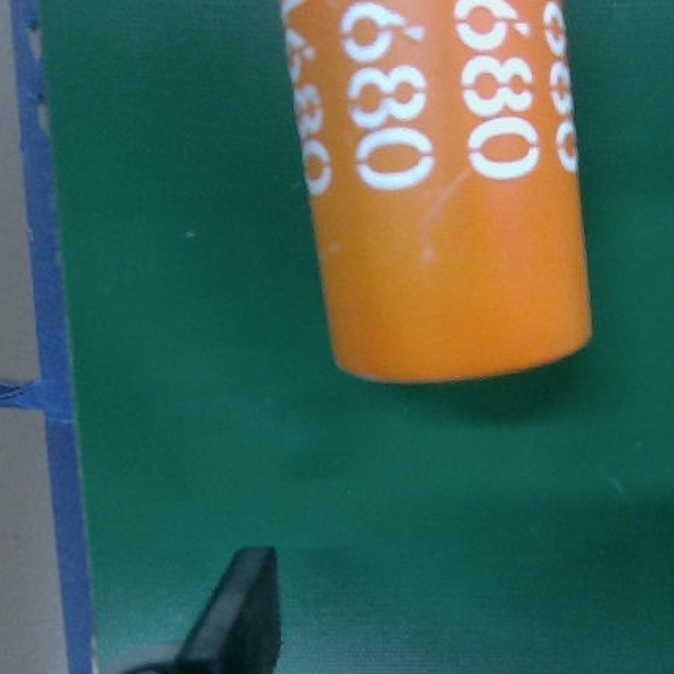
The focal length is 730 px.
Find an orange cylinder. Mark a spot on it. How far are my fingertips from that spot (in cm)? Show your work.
Where the fingertips would meet: pixel (496, 559), depth ≈ 16.0 cm
Orange cylinder: pixel (426, 22), depth ≈ 10.3 cm
Forward = object depth - fingertip depth = 10.3 - 16.0 = -5.7 cm
Right of the fingertips ≈ -1.4 cm
Down from the fingertips ≈ -9.6 cm
Total distance = sqrt(forward^2 + right^2 + down^2) = sqrt((-5.7)^2 + (-1.4)^2 + (-9.6)^2) = 11.3 cm
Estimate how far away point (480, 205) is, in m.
0.11
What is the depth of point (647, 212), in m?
0.14
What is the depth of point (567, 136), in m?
0.12
